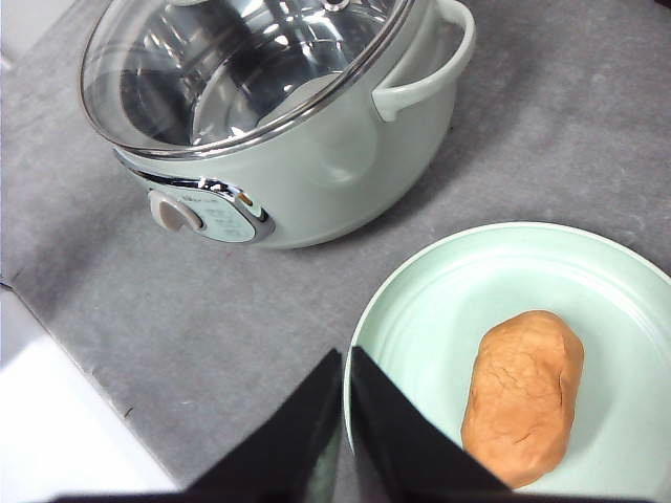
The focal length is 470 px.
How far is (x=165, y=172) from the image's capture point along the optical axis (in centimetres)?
28.2

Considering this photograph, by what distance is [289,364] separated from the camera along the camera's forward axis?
1.105 ft

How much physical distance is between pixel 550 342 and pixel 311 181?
15.6 centimetres

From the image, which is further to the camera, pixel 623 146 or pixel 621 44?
pixel 621 44

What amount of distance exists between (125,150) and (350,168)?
137 millimetres

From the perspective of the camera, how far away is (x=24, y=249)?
1.600 ft

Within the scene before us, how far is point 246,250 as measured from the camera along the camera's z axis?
1.289 feet

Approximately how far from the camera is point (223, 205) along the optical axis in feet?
0.95

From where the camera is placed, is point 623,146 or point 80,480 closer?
point 623,146

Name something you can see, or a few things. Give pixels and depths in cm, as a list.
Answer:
- steamer (316, 148): 26.3 cm
- orange-brown potato (524, 394): 22.6 cm
- pale green plate (440, 314): 31.2 cm

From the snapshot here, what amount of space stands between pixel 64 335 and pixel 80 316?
0.02 metres

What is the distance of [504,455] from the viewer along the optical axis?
0.22 metres

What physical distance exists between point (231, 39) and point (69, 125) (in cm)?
27.0

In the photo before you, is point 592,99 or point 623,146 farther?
point 592,99

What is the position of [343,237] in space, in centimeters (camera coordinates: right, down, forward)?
(-0.1, -1.0, 36.8)

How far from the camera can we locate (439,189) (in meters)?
0.36

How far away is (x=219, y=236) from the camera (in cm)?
32.4

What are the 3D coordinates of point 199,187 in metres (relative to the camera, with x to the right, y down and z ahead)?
(-0.085, -0.037, 0.280)
